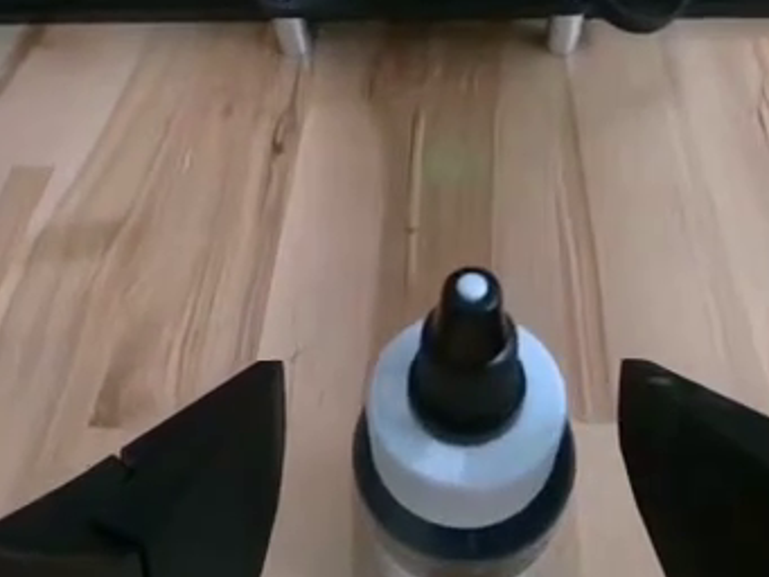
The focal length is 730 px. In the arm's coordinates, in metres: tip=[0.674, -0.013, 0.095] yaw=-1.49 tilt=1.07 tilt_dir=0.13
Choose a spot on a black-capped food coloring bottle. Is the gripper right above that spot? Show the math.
Black-capped food coloring bottle: pixel (461, 438)
Spot straight below the gripper: (464, 569)
Gap right in the image ≈ -0.001 m
Gap up in the image ≈ -0.015 m (measured in the arm's xy plane; from this camera angle, the point appears above the landing spot)
Image right, in the arm's axes = (cos(yaw), sin(yaw)) = (cos(-1.49), sin(-1.49)) = (0.081, -0.997)
Image up, in the arm's axes = (-sin(yaw), cos(yaw)) = (0.997, 0.081)
Move = gap right × image right + gap up × image up = -0.001 × (0.081, -0.997) + (-0.015) × (0.997, 0.081) = (-0.015, 0.000) m
Target = tip + move = (0.674, -0.013) + (-0.015, 0.000) = (0.659, -0.013) m
Length of the move = √((-0.015)² + 0.000²) = 0.015 m
Lined up (within 0.02 m)? 0.015 < 0.02, so yes
